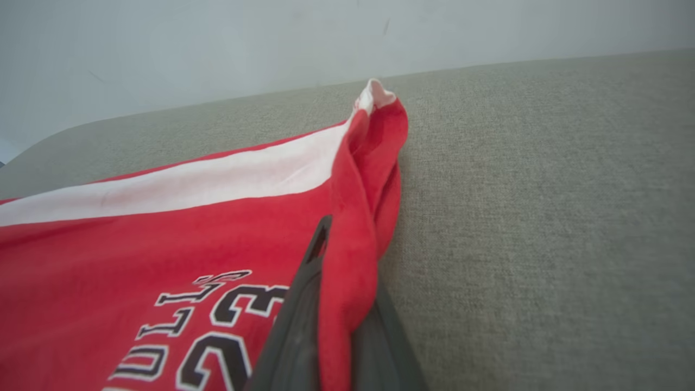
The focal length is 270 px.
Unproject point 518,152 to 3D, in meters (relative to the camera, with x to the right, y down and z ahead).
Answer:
(0.099, -0.024, 0.151)

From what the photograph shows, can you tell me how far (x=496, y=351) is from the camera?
3.49 inches

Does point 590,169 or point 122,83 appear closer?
point 590,169

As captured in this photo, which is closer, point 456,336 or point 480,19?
point 456,336

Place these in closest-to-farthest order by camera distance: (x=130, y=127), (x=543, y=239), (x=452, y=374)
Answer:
1. (x=452, y=374)
2. (x=543, y=239)
3. (x=130, y=127)

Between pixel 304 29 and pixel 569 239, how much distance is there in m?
0.367

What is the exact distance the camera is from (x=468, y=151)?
15.8 cm

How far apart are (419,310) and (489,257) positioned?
3.8 centimetres

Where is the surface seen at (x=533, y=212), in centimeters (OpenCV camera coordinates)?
(8.7, 0.8, 12.1)

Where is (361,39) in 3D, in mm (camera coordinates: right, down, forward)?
(21, -204, 348)

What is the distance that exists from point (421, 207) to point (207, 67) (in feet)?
1.397

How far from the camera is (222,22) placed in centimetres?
35.5

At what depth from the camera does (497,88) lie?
0.706 ft

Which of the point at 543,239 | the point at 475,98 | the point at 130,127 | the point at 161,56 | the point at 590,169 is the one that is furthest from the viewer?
the point at 161,56

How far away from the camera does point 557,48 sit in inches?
12.29

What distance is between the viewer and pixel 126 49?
0.404 m

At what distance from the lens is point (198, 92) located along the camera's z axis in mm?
444

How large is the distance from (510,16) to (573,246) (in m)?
0.314

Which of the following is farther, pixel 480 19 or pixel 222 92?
pixel 222 92

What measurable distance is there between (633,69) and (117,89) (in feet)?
2.302

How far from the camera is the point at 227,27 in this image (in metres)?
0.360

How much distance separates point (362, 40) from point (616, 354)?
0.375m

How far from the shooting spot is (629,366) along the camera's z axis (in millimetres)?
79
